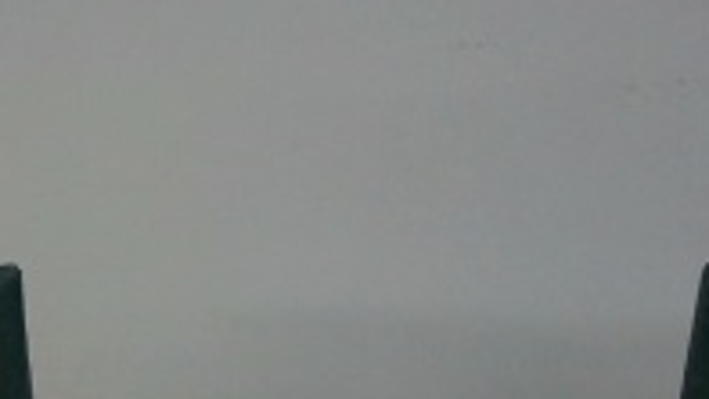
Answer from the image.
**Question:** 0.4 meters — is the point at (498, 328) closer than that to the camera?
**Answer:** yep

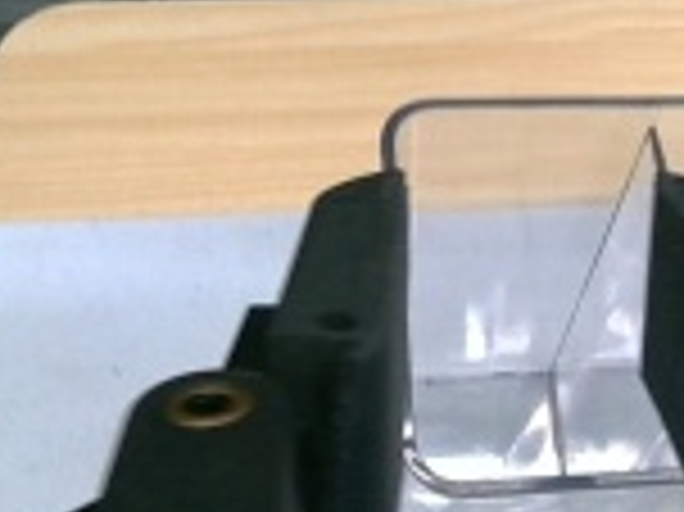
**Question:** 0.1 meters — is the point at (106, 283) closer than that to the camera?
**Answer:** nope

